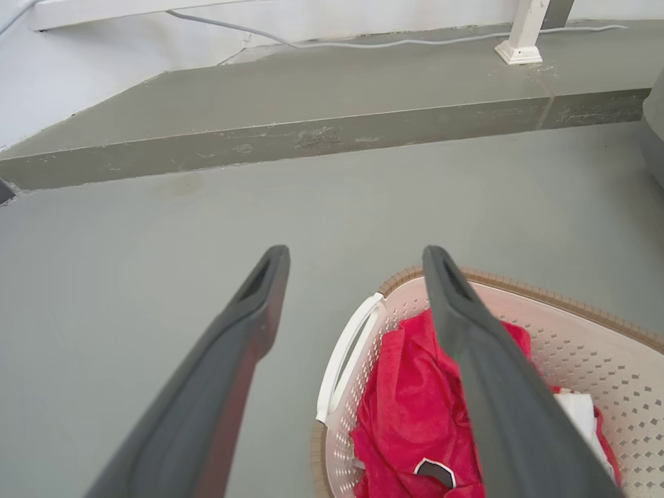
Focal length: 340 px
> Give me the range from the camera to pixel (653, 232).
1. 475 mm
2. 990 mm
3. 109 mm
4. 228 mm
1
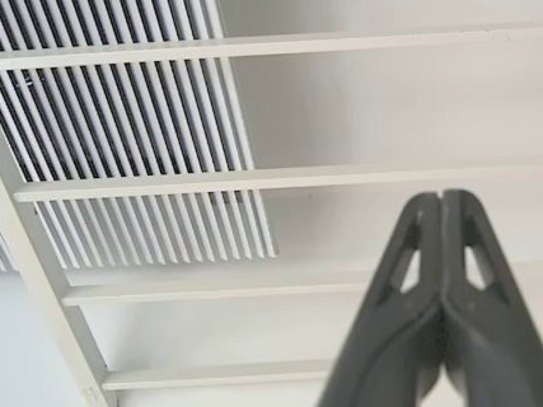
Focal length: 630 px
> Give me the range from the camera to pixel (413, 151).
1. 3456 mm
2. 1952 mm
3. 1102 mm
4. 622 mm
3
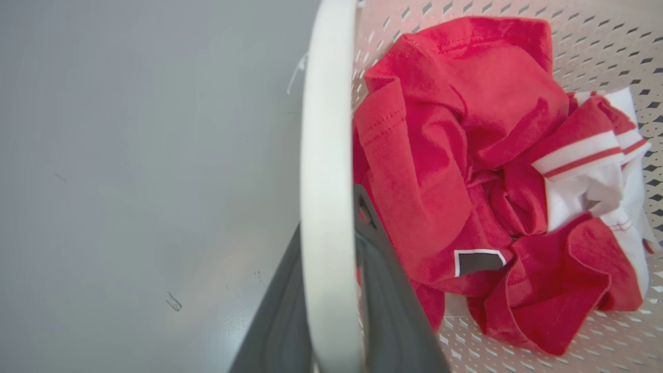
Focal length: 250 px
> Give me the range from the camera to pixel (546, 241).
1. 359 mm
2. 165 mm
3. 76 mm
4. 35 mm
2
